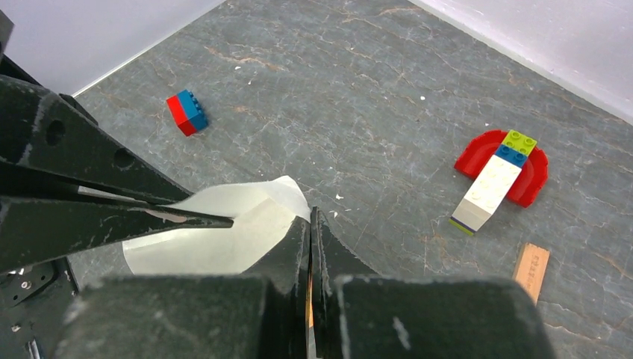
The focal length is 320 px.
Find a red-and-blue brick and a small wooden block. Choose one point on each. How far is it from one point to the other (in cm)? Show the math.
Red-and-blue brick: pixel (186, 112), depth ≈ 50.7 cm
Small wooden block: pixel (531, 271), depth ≈ 35.0 cm
Gap across the image ≈ 48.4 cm
Depth gap = 50.7 − 35.0 = 15.7 cm
Distance = √(gap across the image² + depth gap²) = √(48.4² + 15.7²) = 50.9 cm
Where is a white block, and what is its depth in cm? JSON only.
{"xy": [502, 168], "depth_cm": 34.0}
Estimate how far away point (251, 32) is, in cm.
61.4
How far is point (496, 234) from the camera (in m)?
0.386
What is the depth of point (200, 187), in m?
0.480
